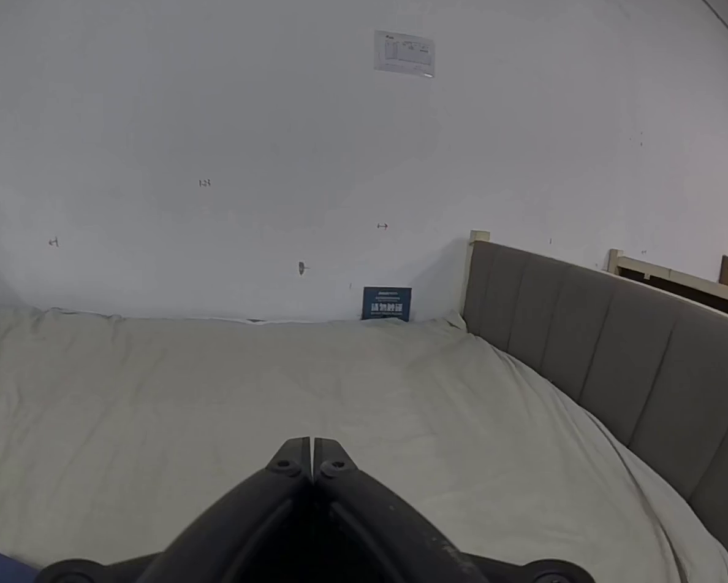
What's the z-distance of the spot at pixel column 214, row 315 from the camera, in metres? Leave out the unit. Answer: 1.149
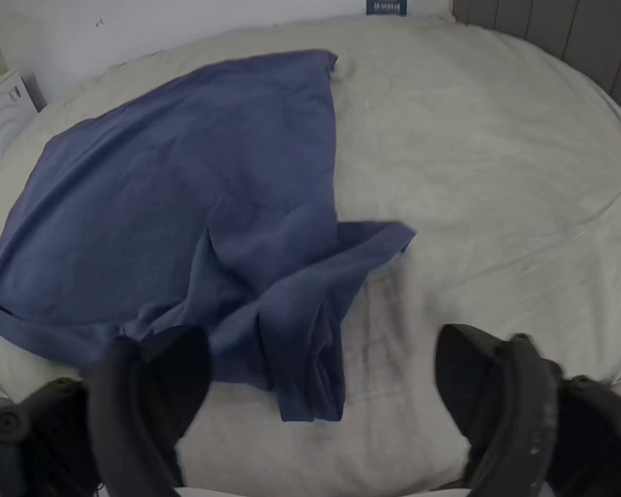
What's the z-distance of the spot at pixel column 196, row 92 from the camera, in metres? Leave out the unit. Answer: 0.320
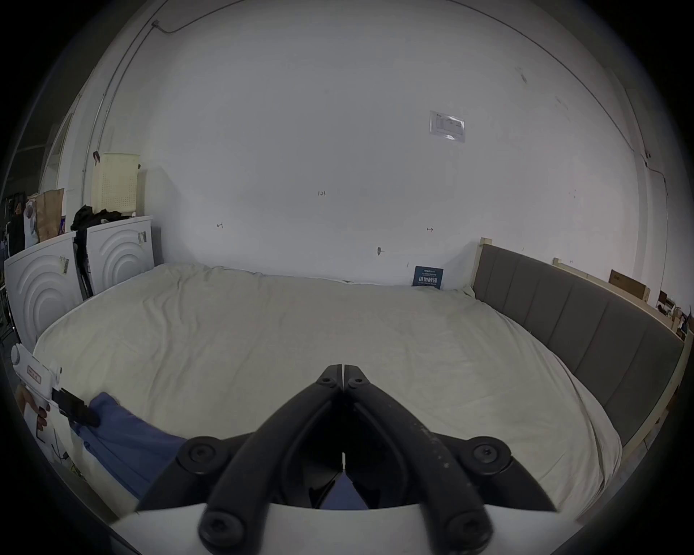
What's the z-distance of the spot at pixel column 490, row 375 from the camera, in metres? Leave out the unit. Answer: 0.422
